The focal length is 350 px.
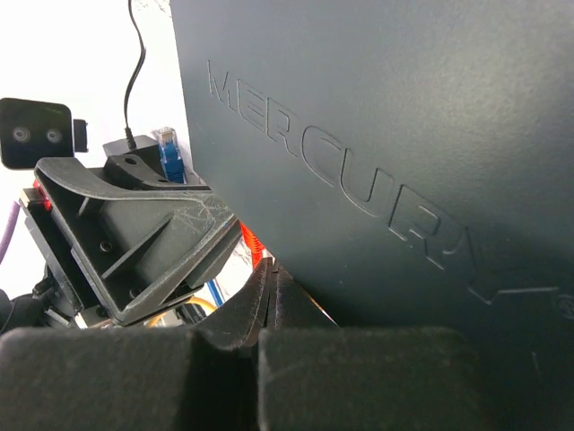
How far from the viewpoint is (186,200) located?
160mm

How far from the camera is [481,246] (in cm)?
5.6

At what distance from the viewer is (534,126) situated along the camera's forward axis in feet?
0.140

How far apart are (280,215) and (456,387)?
8.1cm

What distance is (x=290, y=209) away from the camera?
10.1 cm

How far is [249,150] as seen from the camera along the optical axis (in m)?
0.109

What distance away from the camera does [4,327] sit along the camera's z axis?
0.201 m

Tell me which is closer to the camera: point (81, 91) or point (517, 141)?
point (517, 141)

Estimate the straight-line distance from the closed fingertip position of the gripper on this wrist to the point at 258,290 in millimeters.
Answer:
46

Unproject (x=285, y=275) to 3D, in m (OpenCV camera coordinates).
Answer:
(-0.001, 0.019, 0.117)

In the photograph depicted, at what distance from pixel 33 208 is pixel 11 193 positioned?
0.376 m

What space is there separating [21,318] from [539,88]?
0.271 m

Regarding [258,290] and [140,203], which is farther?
[140,203]

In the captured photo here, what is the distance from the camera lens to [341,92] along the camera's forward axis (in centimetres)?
6.8

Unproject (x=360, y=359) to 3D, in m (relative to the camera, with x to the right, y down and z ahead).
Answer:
(0.007, 0.013, 0.032)

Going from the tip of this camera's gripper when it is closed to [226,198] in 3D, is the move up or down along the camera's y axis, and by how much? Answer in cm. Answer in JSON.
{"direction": "up", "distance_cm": 2.7}

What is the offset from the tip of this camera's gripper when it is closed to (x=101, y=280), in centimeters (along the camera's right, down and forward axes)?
(-8.5, 1.1, 2.0)

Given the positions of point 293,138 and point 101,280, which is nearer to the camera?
point 293,138

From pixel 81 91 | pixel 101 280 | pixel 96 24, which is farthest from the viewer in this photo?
pixel 81 91

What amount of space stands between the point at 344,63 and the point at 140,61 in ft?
0.736

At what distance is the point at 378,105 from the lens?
62 mm

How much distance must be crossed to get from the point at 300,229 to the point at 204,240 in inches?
2.73

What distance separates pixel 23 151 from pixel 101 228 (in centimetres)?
8.0

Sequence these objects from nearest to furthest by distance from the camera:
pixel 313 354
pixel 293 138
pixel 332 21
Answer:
pixel 313 354 < pixel 332 21 < pixel 293 138

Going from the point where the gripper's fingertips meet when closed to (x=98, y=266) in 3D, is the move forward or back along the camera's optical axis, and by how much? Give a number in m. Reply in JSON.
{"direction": "forward", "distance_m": 0.024}

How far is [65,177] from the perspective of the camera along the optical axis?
18.0cm

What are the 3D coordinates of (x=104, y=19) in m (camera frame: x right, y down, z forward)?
(-0.152, -0.162, 0.285)
